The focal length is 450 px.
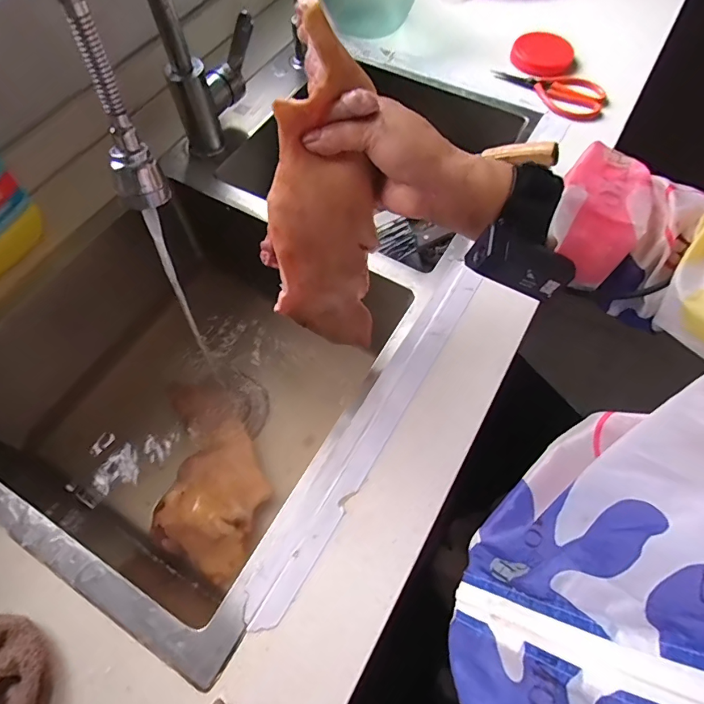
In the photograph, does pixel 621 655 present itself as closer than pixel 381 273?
Yes

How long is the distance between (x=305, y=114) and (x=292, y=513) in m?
0.310

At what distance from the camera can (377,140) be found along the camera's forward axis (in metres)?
0.307

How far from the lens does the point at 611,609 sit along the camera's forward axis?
239mm

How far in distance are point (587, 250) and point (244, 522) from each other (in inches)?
17.91

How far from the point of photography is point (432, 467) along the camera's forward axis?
410mm

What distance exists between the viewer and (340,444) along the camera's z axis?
16.25 inches

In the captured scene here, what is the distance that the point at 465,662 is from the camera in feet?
0.949

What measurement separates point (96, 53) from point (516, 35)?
698 mm

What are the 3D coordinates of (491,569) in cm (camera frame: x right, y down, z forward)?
(9.4, 14.8, 30.8)

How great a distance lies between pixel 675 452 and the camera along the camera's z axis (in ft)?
0.796

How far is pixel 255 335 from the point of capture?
2.092ft

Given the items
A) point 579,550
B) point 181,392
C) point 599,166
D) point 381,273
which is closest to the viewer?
point 579,550

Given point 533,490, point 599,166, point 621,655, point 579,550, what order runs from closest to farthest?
point 621,655 → point 579,550 → point 599,166 → point 533,490

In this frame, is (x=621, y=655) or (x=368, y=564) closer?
(x=621, y=655)

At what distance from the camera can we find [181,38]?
0.480 m

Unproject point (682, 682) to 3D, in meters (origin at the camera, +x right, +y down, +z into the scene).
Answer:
(0.140, 0.140, 0.192)

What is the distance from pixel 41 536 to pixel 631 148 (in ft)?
6.194

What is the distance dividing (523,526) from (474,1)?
0.806 m

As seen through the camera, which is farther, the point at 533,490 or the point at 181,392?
the point at 181,392

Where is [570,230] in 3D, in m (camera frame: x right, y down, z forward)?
(0.151, -0.084, 0.313)

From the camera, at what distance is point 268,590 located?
36.2cm

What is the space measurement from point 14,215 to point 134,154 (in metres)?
0.257
